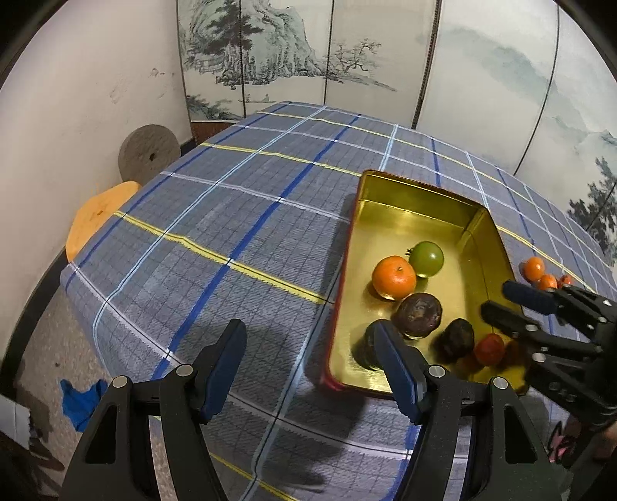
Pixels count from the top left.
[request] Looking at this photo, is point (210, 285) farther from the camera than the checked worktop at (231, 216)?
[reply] no
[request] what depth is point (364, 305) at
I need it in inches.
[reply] Estimated at 8.0 inches.
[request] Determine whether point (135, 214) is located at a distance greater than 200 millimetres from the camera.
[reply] yes
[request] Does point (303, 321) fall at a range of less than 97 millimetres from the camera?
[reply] no
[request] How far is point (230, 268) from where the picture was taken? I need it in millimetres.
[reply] Roughly 222 millimetres.
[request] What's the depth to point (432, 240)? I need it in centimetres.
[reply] 26.0 centimetres or so.
